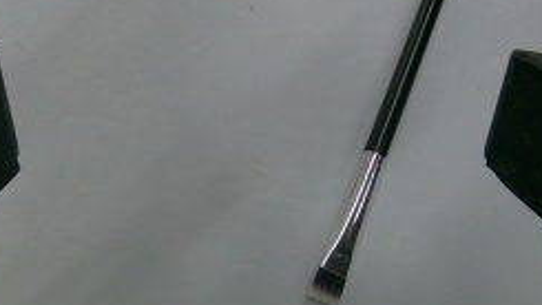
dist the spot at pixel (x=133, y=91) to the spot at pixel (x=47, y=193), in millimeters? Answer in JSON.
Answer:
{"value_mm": 44}
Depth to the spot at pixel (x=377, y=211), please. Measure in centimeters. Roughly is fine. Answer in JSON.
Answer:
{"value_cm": 16}
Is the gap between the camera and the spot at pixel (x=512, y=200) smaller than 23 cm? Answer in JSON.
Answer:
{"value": true}
